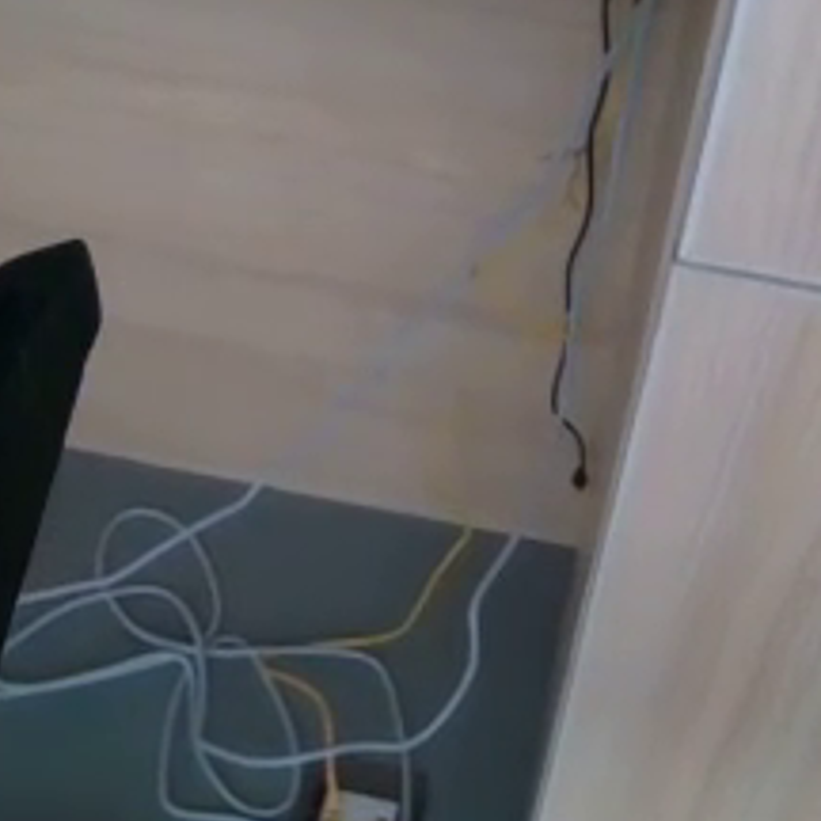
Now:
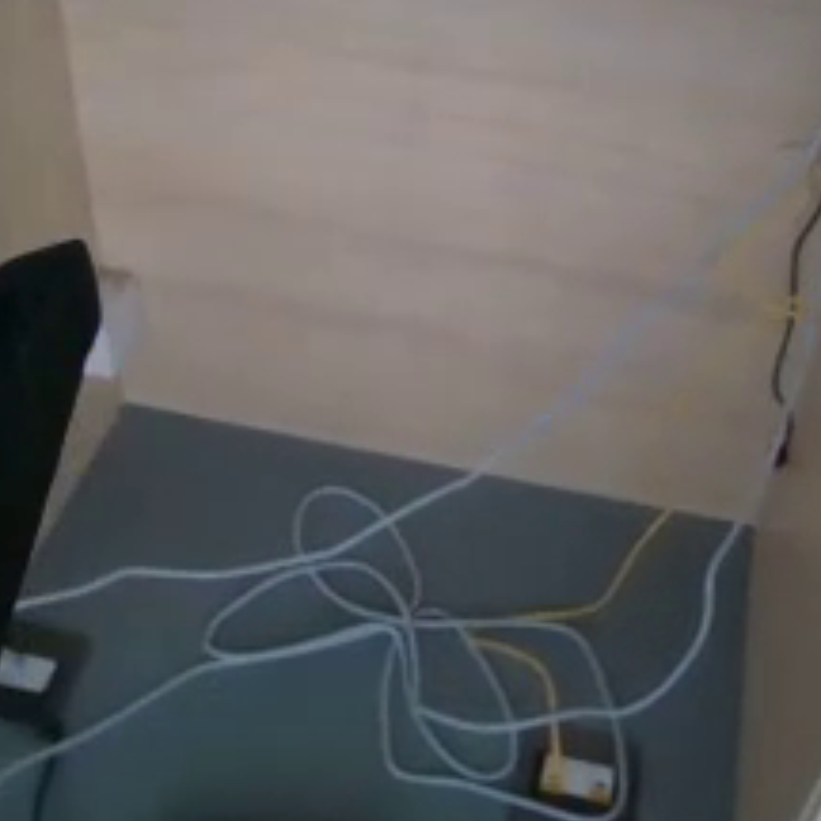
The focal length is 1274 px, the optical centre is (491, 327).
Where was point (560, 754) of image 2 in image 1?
[338, 789]
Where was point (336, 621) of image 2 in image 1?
[126, 649]
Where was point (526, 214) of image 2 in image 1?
[298, 230]
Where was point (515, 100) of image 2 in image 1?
[269, 113]
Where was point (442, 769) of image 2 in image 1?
[219, 806]
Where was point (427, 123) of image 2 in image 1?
[186, 137]
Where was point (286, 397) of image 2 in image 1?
[93, 416]
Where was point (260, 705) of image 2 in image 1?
[38, 736]
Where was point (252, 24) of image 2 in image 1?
out of view
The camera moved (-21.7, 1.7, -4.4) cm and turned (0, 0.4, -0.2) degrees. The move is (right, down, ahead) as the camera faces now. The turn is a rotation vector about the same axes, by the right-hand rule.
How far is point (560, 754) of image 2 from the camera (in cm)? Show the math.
In image 1: (338, 789)
Lens distortion: small
Corrected for the turn = (338, 789) rotated by (0, -0.4, 0.2) degrees = (327, 789)
Parallax in x = 327 - 560 = -233 px
Pixels from centre = 327 - 491 = -164 px
Depth = (focal length × move right - pixels from centre × move ahead) / parallax = (1274 × (-21.7) - (-164) × (-4.4)) / (-233) = (-27645.8 - 721.6) / (-233) = -28367.4 / (-233) = 121.7 cm
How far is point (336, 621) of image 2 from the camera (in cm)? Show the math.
In image 1: (126, 649)
Lens distortion: small
Corrected for the turn = (126, 649) rotated by (0, -0.4, 0.2) degrees = (115, 648)
Parallax in x = 115 - 336 = -221 px
Pixels from centre = 115 - 491 = -376 px
Depth = (focal length × move right - pixels from centre × move ahead) / parallax = (1274 × (-21.7) - (-376) × (-4.4)) / (-221) = (-27645.8 - 1654.4) / (-221) = -29300.2 / (-221) = 132.6 cm
